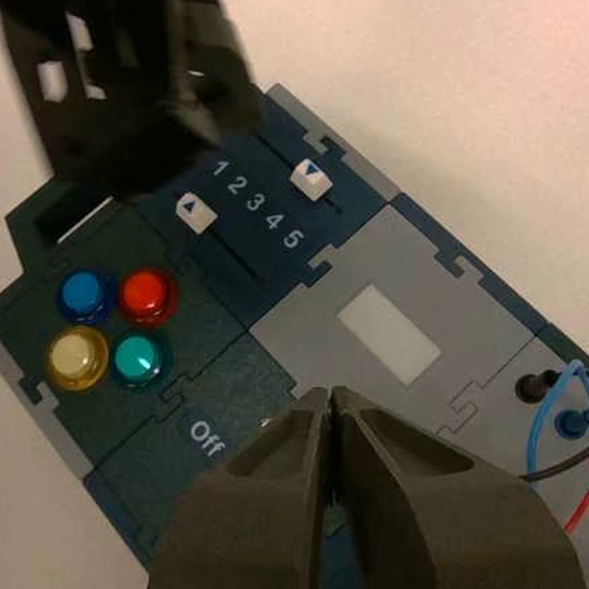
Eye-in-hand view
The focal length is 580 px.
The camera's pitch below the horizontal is 71°.
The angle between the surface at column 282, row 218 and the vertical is 89°.
